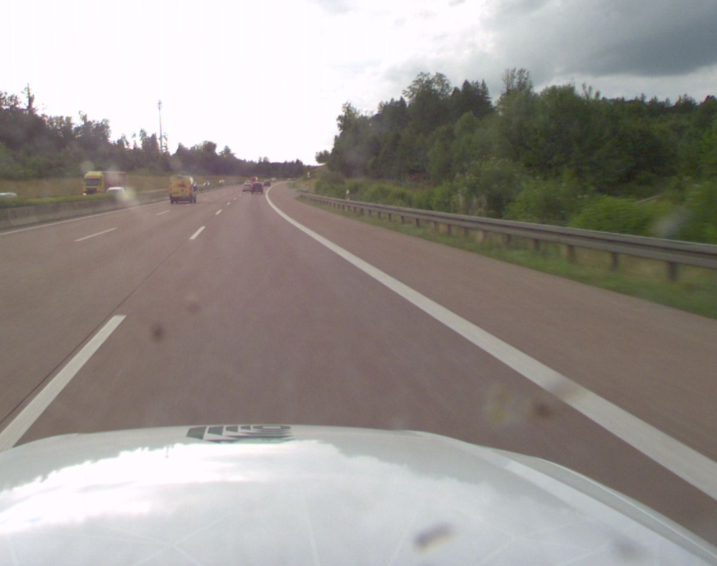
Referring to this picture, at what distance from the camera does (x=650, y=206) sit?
62.0 ft

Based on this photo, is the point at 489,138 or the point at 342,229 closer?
the point at 342,229

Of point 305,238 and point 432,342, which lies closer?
point 432,342

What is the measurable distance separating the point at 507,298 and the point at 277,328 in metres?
3.46

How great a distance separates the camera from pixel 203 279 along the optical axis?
410 inches

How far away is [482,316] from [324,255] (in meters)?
6.99

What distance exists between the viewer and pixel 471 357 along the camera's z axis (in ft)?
19.9

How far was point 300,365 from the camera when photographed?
5668mm

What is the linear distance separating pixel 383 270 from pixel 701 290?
15.2 ft

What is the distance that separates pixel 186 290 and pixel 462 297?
12.7ft

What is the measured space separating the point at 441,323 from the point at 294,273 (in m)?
4.47

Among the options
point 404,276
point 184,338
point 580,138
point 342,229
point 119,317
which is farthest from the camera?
point 580,138

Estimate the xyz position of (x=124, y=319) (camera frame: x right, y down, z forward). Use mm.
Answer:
(-2752, 448, 7184)

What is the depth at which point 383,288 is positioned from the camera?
9745 millimetres

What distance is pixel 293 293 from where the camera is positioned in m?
9.19

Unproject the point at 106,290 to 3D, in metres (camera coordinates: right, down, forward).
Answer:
(-3.82, 0.15, 9.18)

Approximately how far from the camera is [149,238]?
18708 mm

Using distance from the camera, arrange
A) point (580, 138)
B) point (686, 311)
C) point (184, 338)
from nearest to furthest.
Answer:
point (184, 338) < point (686, 311) < point (580, 138)

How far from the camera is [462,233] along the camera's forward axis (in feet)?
58.6

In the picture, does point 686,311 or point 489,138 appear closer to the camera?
point 686,311

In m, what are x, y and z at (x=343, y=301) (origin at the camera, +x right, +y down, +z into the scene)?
(-0.28, 0.22, 8.64)

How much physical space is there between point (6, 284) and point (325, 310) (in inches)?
218

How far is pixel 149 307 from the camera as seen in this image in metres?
7.86
